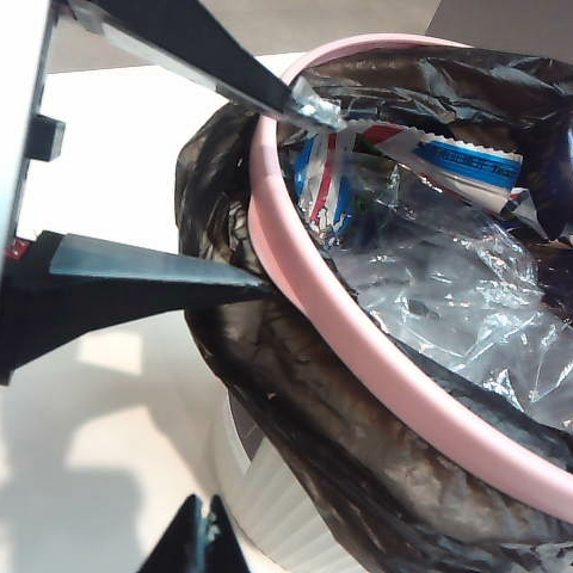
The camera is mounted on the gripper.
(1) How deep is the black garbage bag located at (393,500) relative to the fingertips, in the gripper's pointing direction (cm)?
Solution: 3.7 centimetres
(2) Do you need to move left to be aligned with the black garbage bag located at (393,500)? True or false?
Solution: false
